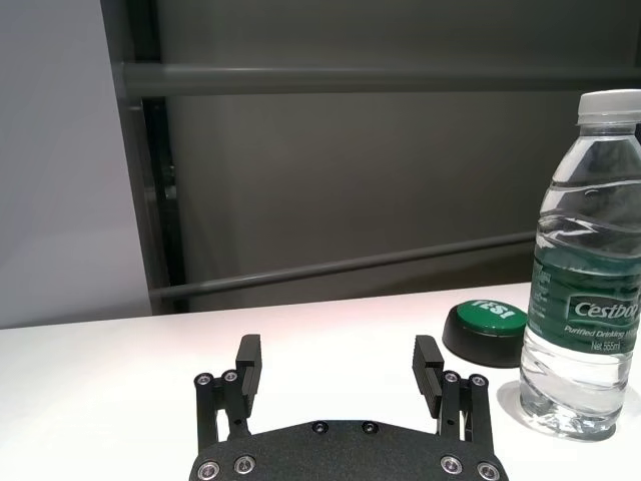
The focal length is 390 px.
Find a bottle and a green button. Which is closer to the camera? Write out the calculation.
Bottle: pixel (579, 336), depth ~ 24.8 cm
Green button: pixel (495, 318), depth ~ 36.9 cm
Compare the depths: 24.8 < 36.9
Closer: bottle
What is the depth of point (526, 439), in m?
0.278
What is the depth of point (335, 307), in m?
0.513
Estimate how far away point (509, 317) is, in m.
0.371
